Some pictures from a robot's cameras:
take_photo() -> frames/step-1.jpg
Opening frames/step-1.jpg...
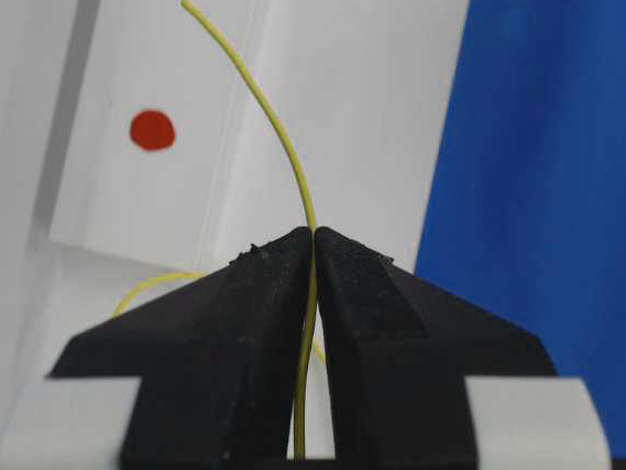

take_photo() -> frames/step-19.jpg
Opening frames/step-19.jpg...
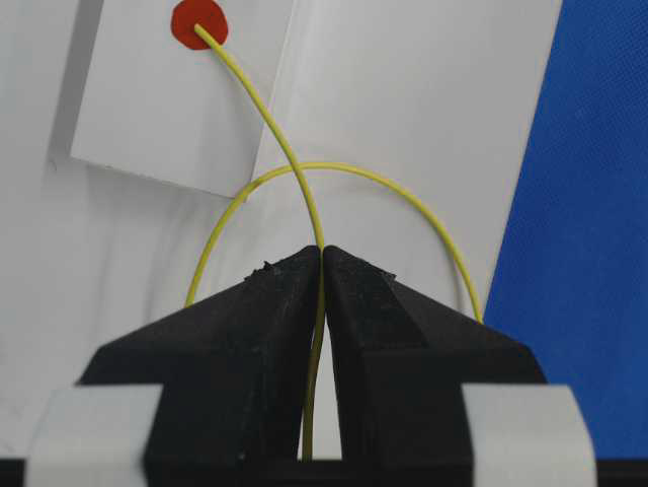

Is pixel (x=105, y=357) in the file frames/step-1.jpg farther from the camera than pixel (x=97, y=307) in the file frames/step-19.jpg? no
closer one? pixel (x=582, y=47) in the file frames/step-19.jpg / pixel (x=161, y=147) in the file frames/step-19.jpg pixel (x=161, y=147) in the file frames/step-19.jpg
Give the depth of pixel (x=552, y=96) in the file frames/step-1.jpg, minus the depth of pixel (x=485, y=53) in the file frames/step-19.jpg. 8.1 cm
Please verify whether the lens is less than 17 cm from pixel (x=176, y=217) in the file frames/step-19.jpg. no
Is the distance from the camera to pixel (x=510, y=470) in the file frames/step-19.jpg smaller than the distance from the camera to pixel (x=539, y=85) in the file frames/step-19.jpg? yes
